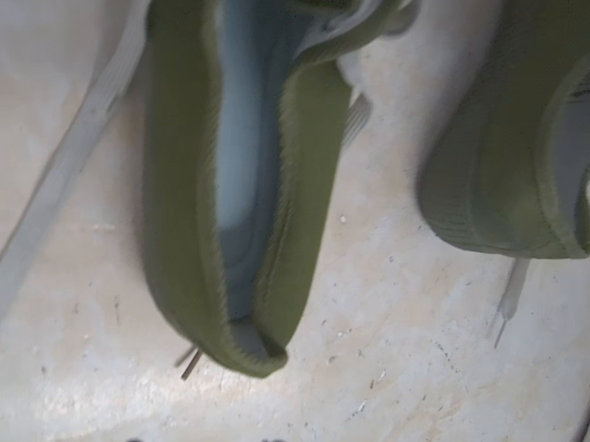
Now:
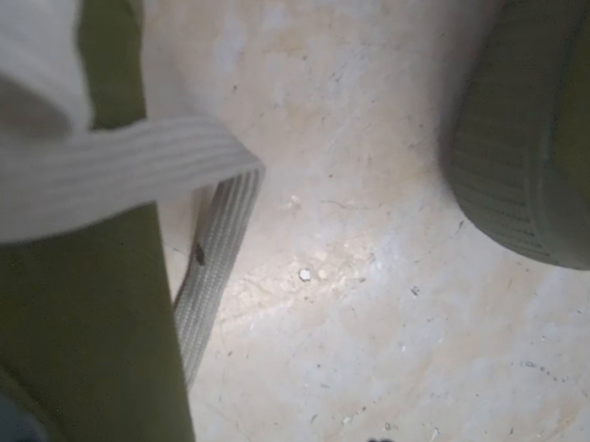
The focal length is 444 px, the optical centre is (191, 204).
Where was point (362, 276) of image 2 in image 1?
[369, 235]
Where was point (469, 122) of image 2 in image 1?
[435, 163]
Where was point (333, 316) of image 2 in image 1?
[350, 253]
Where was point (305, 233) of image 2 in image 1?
[349, 194]
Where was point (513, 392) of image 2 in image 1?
[428, 364]
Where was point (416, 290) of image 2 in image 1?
[391, 259]
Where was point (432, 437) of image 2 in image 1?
[381, 376]
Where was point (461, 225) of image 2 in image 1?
[419, 228]
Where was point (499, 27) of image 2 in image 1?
[452, 125]
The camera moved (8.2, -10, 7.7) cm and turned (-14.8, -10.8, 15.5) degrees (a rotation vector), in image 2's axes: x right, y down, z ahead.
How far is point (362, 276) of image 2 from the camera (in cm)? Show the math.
In image 1: (369, 235)
Lens distortion: small
Without the rotation = (369, 235) rotated by (14.8, 10.8, -15.5) degrees = (468, 49)
Disparity in y = 49 − 276 = -227 px
Pixels from centre = 49 − 204 = -155 px
Depth = (focal length × move down − pixels from centre × move ahead) / disparity = (444 × (-10) − (-155) × 7.7) / (-227) = (-4440 − (-1193.5)) / (-227) = -3246.5 / (-227) = 14.3 cm
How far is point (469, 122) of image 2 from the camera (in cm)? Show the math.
In image 1: (435, 163)
Lens distortion: small
Without the rotation = (435, 163) rotated by (14.8, 10.8, -15.5) degrees = (543, -67)
Disparity in y = -67 − 122 = -189 px
Pixels from centre = -67 − 204 = -271 px
Depth = (focal length × move down − pixels from centre × move ahead) / disparity = (444 × (-10) − (-271) × 7.7) / (-189) = (-4440 − (-2086.7)) / (-189) = -2353.3 / (-189) = 12.5 cm
